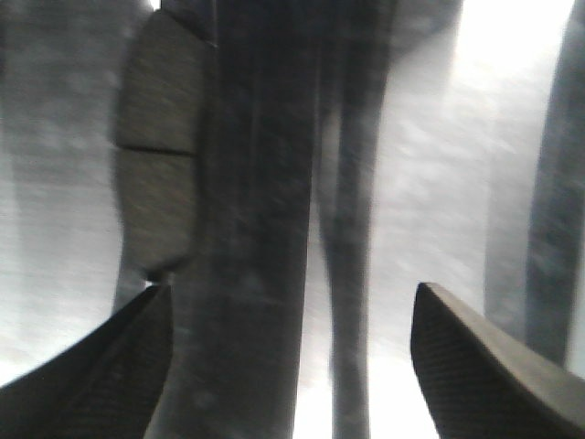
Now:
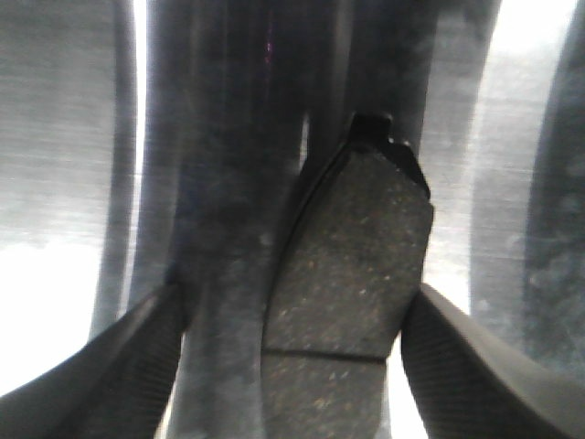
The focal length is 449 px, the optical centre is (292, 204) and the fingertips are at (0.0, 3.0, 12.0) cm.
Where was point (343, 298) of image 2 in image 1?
[153, 106]
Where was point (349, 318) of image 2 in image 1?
[160, 120]
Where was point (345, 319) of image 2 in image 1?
[158, 122]
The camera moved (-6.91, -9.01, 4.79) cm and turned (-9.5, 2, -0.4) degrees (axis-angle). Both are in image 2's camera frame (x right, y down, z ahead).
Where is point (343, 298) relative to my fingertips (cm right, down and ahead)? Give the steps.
In image 1: (153, 106)
Lens distortion: small
With the camera's turn undone = (153, 106) rotated by (9.5, -2, 0.4) degrees = (129, 21)
Disparity in y = 21 − 298 = -277 px
Pixels from centre = 21 − 204 = -183 px
Depth = (focal length × move down − pixels from centre × move ahead) ÷ disparity = (449 × (-9.01) − (-183) × 4.79) ÷ (-277) = (-4045.49 − (-876.57)) ÷ (-277) = -3168.92 ÷ (-277) = 11.4 cm
Right of the camera = (x − centre x) × depth ÷ focal length = (343 − 292) × 11.4 ÷ 449 = 1.3 cm
Down from the camera = (y − centre y) × depth ÷ focal length = (298 − 204) × 11.4 ÷ 449 = 2.4 cm
From the fingertips = (right, down, depth) − fingertips = (1.3, 2.4, 11.4) − (0.0, 3.0, 12.0) = (1.3, -0.6, -0.6) cm
Would closing now pinch that exact spot? yes
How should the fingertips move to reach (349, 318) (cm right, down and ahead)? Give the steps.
In image 1: (160, 120)
Lens distortion: small
With the camera's turn undone = (160, 120) rotated by (9.5, -2, 0.4) degrees = (137, 37)
Disparity in y = 37 − 318 = -281 px
Pixels from centre = 37 − 204 = -167 px
Depth = (focal length × move down − pixels from centre × move ahead) ÷ disparity = (449 × (-9.01) − (-167) × 4.79) ÷ (-281) = (-4045.49 − (-799.93)) ÷ (-281) = -3245.56 ÷ (-281) = 11.6 cm
Right of the camera = (x − centre x) × depth ÷ focal length = (349 − 292) × 11.6 ÷ 449 = 1.5 cm
Down from the camera = (y − centre y) × depth ÷ focal length = (318 − 204) × 11.6 ÷ 449 = 2.9 cm
From the fingertips = (right, down, depth) − fingertips = (1.5, 2.9, 11.6) − (0.0, 3.0, 12.0) = (1.5, -0.1, -0.4) cm
Would closing now pinch that exact spot? yes
